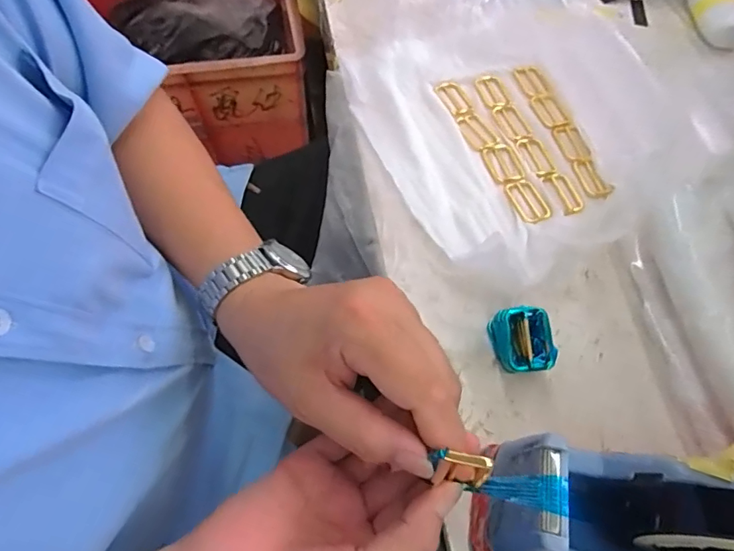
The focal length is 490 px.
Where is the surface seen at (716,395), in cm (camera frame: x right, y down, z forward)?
(23.4, 8.0, 32.5)

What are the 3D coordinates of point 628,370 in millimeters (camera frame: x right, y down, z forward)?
(200, 73, 371)

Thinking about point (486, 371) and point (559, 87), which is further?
point (559, 87)

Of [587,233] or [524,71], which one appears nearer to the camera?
[587,233]

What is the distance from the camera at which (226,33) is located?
4.833 feet

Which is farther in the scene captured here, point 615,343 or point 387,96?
point 387,96

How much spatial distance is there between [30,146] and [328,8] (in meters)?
0.45

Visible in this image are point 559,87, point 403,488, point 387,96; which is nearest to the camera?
point 403,488

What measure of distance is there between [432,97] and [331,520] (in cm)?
40.4

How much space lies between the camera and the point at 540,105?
50.8 cm

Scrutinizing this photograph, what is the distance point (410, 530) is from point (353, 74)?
41.1 cm

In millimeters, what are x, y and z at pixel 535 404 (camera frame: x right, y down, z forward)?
(123, 94, 354)

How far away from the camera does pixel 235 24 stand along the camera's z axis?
4.755 feet

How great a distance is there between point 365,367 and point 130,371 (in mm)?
133

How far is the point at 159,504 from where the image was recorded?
10.96 inches

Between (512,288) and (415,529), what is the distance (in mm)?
206

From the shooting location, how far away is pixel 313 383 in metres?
0.24

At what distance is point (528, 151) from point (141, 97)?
344 millimetres

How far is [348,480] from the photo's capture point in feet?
0.92

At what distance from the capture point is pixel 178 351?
30.5 centimetres

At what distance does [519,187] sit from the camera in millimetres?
450

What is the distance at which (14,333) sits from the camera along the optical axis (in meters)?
0.20

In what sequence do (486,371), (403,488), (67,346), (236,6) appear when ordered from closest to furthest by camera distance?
(67,346) → (403,488) → (486,371) → (236,6)
